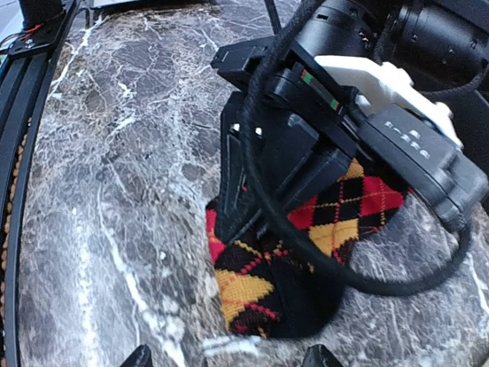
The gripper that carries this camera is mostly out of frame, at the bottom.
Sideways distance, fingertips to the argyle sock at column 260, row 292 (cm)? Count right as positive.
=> 1.5
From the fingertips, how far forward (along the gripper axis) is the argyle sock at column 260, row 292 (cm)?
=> 5.6
